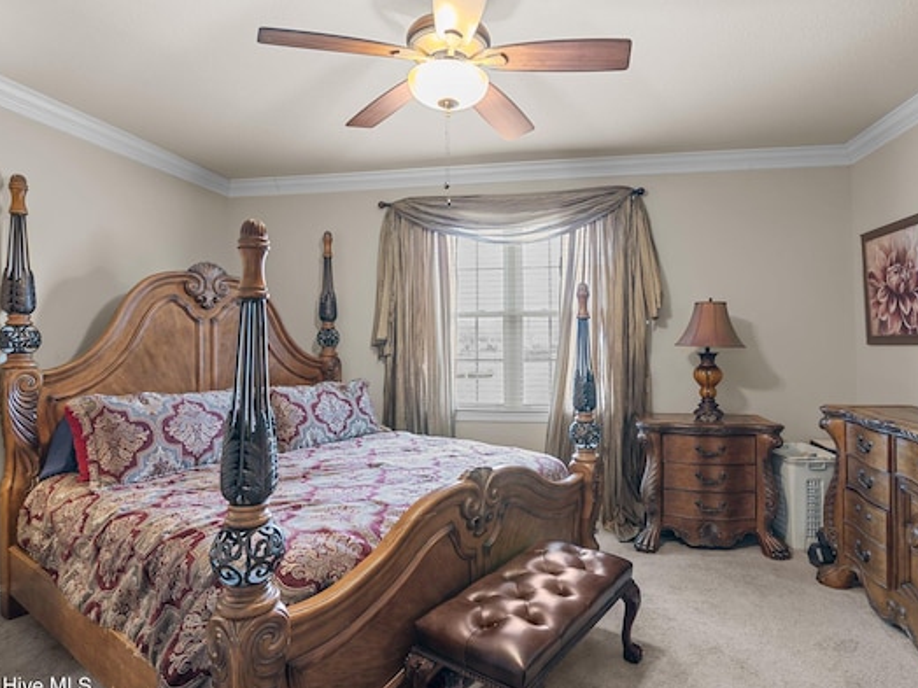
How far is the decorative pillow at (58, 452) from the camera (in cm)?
247.5
